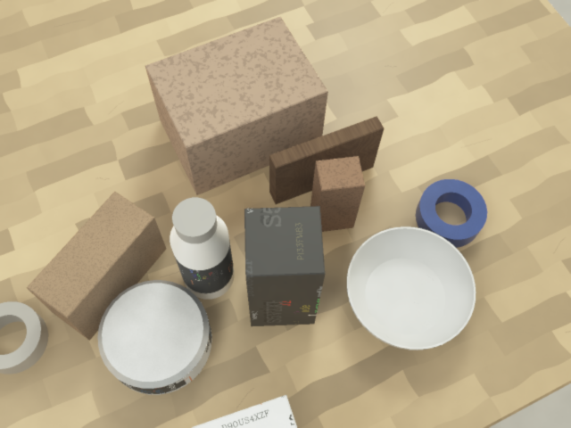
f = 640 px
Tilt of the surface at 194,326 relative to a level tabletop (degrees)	0
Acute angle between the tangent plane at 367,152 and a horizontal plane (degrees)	90
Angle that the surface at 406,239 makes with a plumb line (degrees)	33
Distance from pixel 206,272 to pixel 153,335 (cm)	6
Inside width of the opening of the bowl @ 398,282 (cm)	10
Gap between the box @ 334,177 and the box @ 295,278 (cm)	3
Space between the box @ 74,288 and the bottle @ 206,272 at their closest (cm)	2
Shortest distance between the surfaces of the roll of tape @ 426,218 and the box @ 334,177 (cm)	6
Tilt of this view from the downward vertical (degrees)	26
